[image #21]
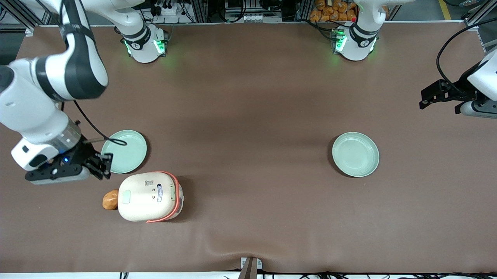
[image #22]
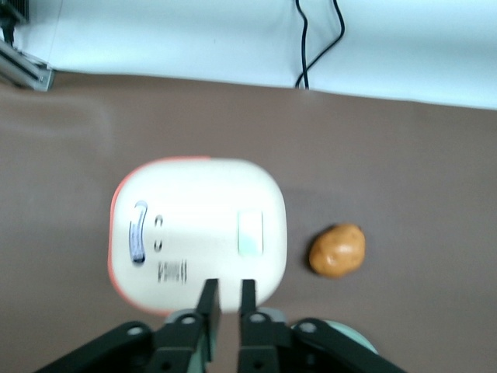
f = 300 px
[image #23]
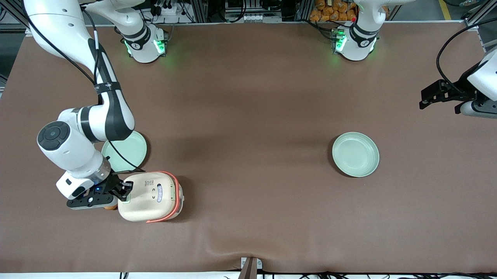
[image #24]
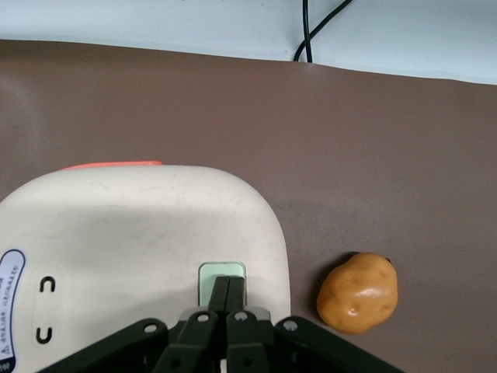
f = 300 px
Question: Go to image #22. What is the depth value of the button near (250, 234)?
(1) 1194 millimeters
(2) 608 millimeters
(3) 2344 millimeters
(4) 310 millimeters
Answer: 4

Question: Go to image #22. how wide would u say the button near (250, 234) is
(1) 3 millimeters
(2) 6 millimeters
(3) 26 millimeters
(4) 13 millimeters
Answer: 3

